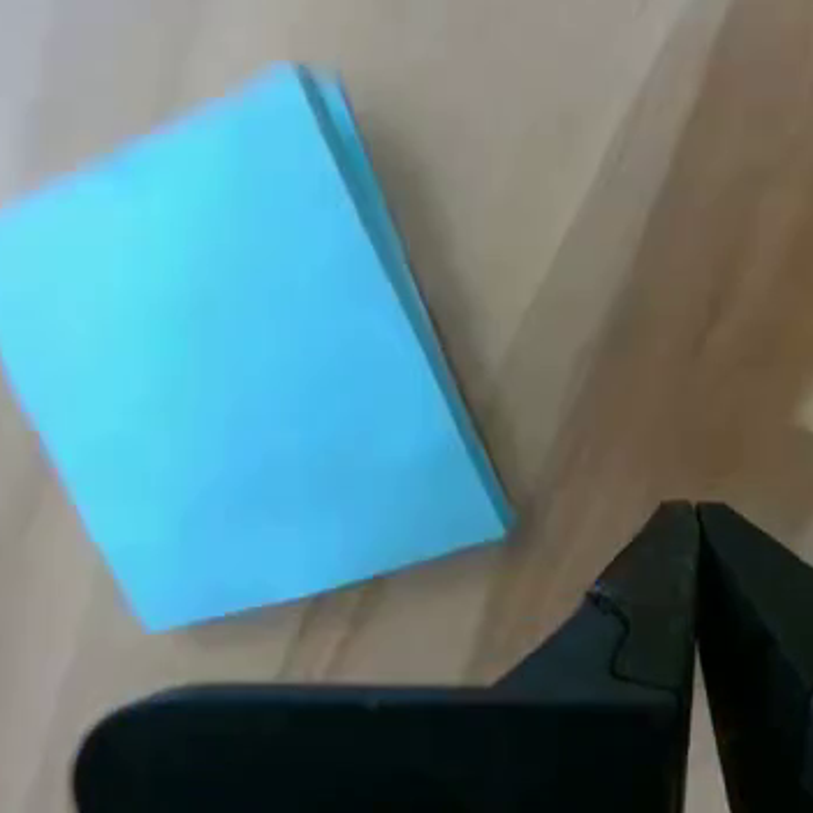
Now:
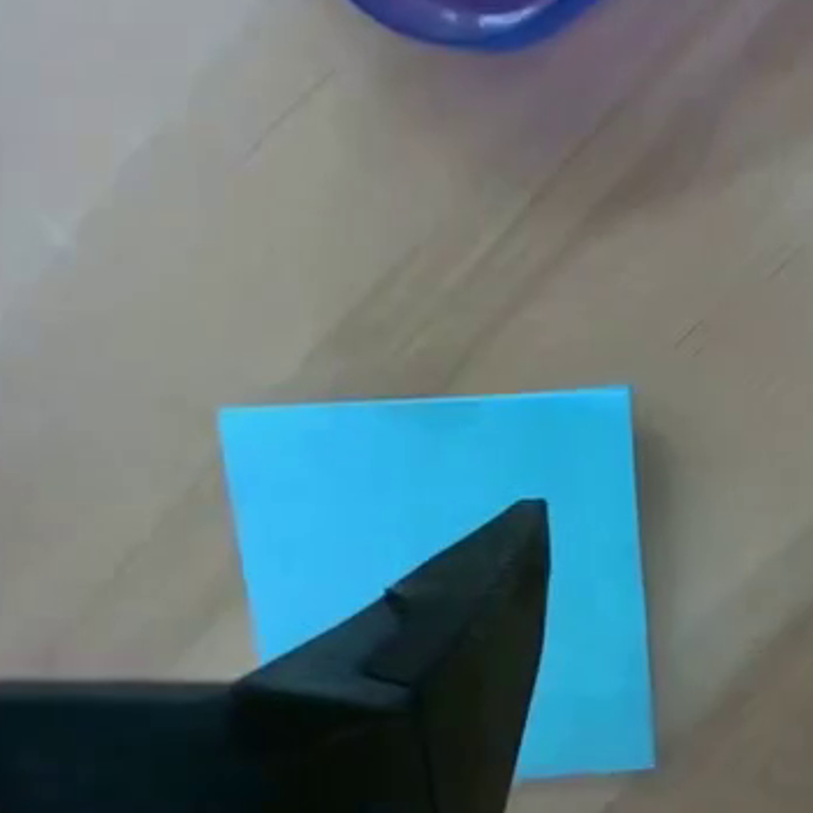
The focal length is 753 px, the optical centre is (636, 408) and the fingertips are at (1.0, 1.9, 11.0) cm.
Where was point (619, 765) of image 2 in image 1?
[463, 545]
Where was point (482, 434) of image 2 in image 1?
[173, 179]
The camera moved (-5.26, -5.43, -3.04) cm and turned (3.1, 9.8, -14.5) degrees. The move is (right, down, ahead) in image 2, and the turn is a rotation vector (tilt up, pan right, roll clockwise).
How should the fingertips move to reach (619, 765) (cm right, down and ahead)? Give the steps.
Same point in image 1: (463, 545)
Lens distortion: small
Without the rotation = (463, 545) rotated by (-3.1, -9.8, 14.5) degrees = (282, 529)
Shift in x = 282 - 619 = -337 px
Pixels from centre = 282 - 636 = -354 px
Depth = (focal length * move right - pixels from centre * move ahead) / shift = (753 * (-5.26) - (-354) * (-3.04)) / (-337) = (-3960.78 - 1076.16) / (-337) = -5036.94 / (-337) = 14.9 cm
Right of the camera = (x - centre x) * depth / focal length = (619 - 636) * 14.9 / 753 = -0.3 cm
Down from the camera = (y - centre y) * depth / focal length = (765 - 408) * 14.9 / 753 = 7.1 cm
From the fingertips = (right, down, depth) - fingertips = (-0.3, 7.1, 14.9) - (1.0, 1.9, 11.0) = (-1.3, 5.2, 3.9) cm
Is that point where the fingertips would close? no
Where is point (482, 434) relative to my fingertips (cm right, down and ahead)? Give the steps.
Same point in image 1: (173, 179)
Lens distortion: small
Without the rotation = (173, 179) rotated by (-3.1, -9.8, 14.5) degrees = (66, 61)
Shift in x = 66 - 482 = -416 px
Pixels from centre = 66 - 636 = -570 px
Depth = (focal length * move right - pixels from centre * move ahead) / shift = (753 * (-5.26) - (-570) * (-3.04)) / (-416) = (-3960.78 - 1732.8) / (-416) = -5693.58 / (-416) = 13.7 cm
Right of the camera = (x - centre x) * depth / focal length = (482 - 636) * 13.7 / 753 = -2.8 cm
Down from the camera = (y - centre y) * depth / focal length = (434 - 408) * 13.7 / 753 = 0.5 cm
From the fingertips = (right, down, depth) - fingertips = (-2.8, 0.5, 13.7) - (1.0, 1.9, 11.0) = (-3.8, -1.4, 2.7) cm
Is that point where the fingertips would close? no
